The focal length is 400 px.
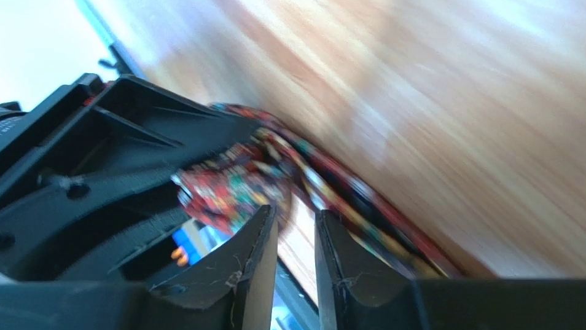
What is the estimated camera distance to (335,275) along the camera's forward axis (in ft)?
0.27

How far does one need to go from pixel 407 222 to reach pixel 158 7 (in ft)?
0.69

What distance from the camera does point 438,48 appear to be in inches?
3.08

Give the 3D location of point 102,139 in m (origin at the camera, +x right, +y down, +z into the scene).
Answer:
(-0.088, -0.012, 0.184)

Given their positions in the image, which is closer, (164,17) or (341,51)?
(341,51)

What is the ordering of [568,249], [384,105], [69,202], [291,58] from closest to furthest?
[568,249] < [384,105] < [291,58] < [69,202]

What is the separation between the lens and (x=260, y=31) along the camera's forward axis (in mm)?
144

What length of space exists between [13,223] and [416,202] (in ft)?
0.49

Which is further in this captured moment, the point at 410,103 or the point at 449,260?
the point at 449,260

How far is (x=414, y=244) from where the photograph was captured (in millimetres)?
126

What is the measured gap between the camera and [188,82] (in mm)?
301

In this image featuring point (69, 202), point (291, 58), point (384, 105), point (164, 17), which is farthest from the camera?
point (164, 17)

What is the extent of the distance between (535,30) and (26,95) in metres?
0.91

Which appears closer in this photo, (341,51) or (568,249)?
(568,249)

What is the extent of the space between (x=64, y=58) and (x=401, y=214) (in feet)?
2.77

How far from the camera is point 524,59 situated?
6.4 centimetres

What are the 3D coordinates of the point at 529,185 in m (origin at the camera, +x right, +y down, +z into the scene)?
(0.047, 0.004, 0.077)

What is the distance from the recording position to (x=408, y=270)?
13.0 centimetres

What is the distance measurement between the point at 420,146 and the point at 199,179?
0.10m

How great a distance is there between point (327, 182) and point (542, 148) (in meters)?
0.09

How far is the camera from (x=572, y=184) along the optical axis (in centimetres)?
6.9

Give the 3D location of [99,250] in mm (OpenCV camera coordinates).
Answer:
(-92, 40, 187)

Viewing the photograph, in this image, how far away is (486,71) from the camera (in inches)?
2.82
